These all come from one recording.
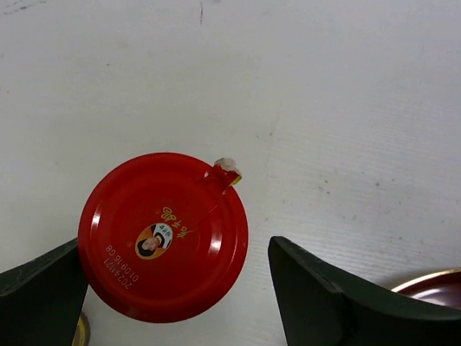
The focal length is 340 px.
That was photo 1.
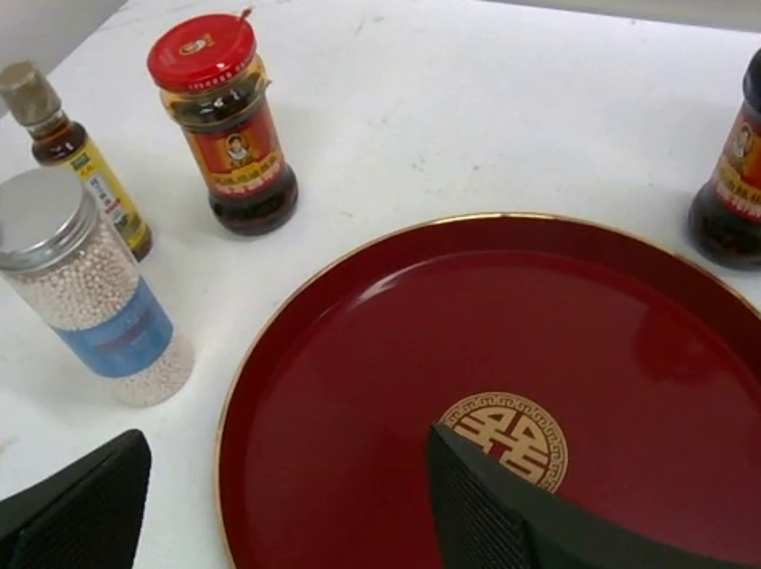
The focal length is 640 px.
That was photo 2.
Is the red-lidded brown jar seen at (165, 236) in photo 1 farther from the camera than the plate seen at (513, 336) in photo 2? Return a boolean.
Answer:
False
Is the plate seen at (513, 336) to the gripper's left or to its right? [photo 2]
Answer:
Right.
